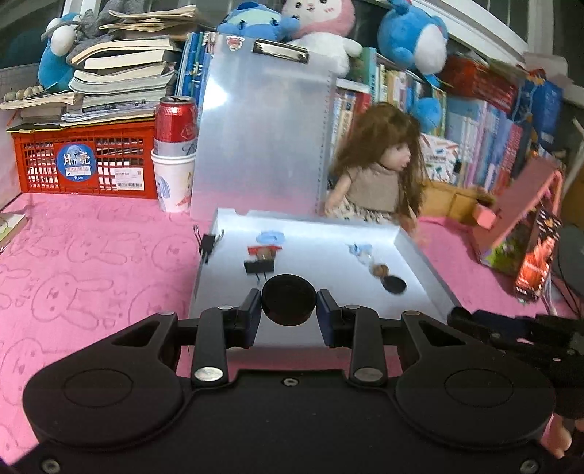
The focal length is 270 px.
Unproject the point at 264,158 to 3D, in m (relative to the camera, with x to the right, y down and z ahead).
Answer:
(-0.042, -0.115, 0.430)

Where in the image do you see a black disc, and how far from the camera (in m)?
(288,299), 0.158 m

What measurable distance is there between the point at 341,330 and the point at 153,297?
235 millimetres

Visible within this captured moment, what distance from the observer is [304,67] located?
1.361ft

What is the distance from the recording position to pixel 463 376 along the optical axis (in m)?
0.051

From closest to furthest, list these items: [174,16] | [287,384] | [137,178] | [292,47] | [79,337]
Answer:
[287,384] → [79,337] → [174,16] → [292,47] → [137,178]

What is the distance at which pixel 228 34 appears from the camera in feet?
1.177

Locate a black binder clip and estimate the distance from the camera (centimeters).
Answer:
[259,267], 32.0 centimeters

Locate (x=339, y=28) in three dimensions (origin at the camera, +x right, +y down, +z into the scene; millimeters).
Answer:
(102, -420, 448)

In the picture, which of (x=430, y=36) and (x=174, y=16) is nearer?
(x=174, y=16)

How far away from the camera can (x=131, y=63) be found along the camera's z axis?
1.055 ft

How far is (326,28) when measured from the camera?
447 millimetres

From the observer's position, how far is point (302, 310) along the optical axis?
0.155 m

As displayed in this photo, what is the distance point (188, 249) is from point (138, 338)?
0.283 m

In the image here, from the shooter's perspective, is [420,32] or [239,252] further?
[420,32]

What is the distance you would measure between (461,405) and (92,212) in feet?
1.665

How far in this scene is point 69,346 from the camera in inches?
6.92

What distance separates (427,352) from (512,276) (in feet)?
1.807

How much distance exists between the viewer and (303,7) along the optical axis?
1.407 ft

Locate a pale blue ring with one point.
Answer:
[269,237]

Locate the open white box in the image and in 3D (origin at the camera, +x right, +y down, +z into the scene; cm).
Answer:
[420, 255], at (19.3, 3.8, 37.4)
